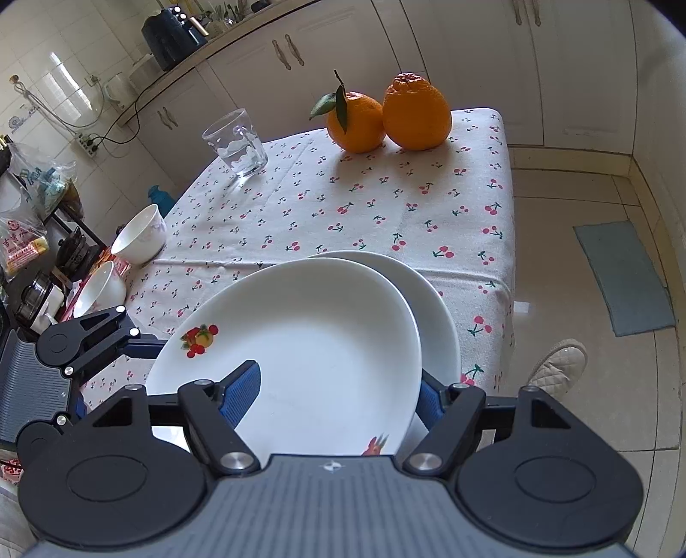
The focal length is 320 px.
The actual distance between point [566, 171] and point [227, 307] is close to 1262 mm.
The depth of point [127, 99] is 1328 mm.
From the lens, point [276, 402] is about 162 mm away.
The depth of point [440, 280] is 229 mm.
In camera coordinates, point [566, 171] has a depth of 890 mm.
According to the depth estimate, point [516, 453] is 54 mm from the camera.
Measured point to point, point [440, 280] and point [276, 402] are 146 mm apart.
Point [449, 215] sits 263 mm from the camera.
